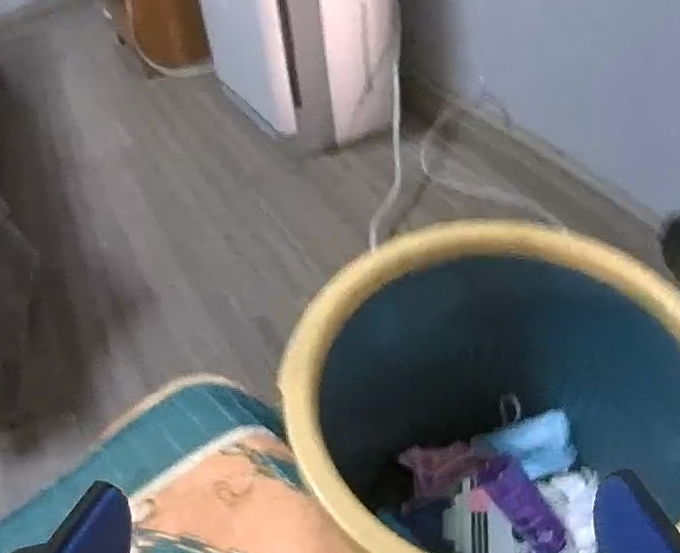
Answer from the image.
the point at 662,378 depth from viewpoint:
13.1 inches
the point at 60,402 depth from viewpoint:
25.5 inches
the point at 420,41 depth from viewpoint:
38.5 inches
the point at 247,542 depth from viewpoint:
10.5 inches
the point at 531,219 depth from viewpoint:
31.6 inches
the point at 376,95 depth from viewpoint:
38.9 inches
